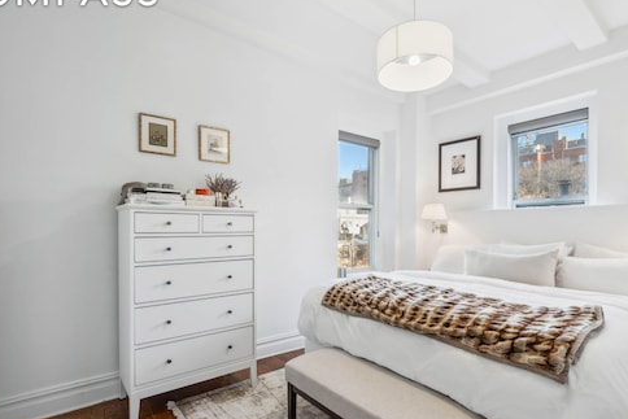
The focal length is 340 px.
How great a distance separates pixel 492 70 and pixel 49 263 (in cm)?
407

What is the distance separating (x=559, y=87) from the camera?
10.1ft

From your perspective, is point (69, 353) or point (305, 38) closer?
point (69, 353)

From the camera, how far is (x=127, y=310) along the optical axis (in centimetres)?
202

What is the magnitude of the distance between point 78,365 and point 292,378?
1.38 m

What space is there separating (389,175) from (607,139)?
2.08 metres

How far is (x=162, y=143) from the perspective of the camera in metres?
2.54

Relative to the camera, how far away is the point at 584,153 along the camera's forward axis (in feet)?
9.76

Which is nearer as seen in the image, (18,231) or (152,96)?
(18,231)

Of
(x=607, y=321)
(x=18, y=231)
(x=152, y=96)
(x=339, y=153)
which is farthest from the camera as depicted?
(x=339, y=153)

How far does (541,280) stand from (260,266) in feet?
7.29

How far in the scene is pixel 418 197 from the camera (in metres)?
3.95

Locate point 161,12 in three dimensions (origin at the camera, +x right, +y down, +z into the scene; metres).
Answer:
(-1.05, -1.37, 2.59)

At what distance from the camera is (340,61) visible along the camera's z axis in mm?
3361

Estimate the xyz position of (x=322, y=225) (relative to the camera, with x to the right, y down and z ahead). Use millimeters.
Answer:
(97, 166, 3390)

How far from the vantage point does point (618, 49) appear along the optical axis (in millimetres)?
2663

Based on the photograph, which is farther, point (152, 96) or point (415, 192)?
point (415, 192)

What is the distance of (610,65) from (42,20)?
13.5 ft

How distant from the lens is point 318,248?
11.0 feet

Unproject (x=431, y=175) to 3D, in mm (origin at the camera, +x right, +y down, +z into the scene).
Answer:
(1433, -396, 4069)

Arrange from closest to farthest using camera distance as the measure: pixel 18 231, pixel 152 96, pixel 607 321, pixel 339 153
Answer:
pixel 607 321
pixel 18 231
pixel 152 96
pixel 339 153

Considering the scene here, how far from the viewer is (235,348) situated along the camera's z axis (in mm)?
2314

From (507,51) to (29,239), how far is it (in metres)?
3.94
